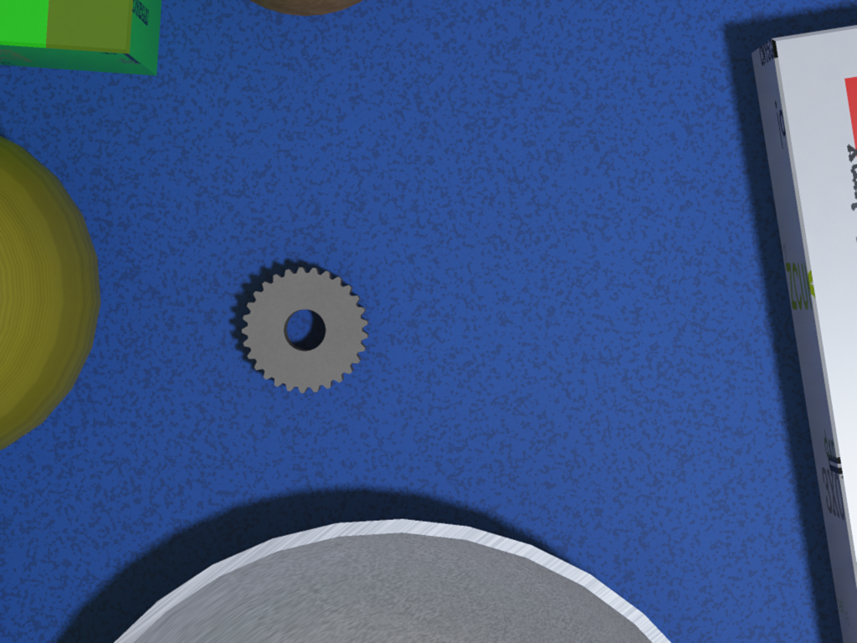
> Please report the distance between the lens and the gear @ column 278, row 342. A rough figure will do. Use a full sentence.
The gear @ column 278, row 342 sits 0.60 metres from the camera.
> Straight-line distance, point column 593, row 192 to the gear @ column 278, row 342? A rough figure will do. Use a full sentence.
The estimated distance from the gear @ column 278, row 342 to point column 593, row 192 is 0.08 metres.
> Please tell me the depth of point column 65, row 339 as seen from the camera. A rough figure will do. Use a full sentence.
Point column 65, row 339 has a depth from the camera of 0.56 metres.
